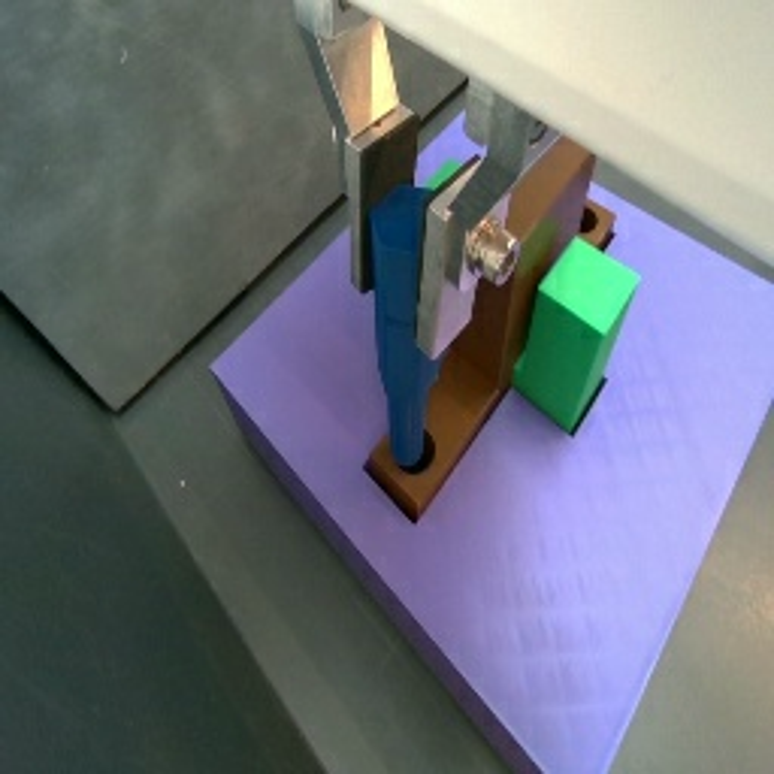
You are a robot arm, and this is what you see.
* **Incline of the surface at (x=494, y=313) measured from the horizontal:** 90°
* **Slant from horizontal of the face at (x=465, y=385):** 2°
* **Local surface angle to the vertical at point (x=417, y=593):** 89°
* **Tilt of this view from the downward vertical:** 36°
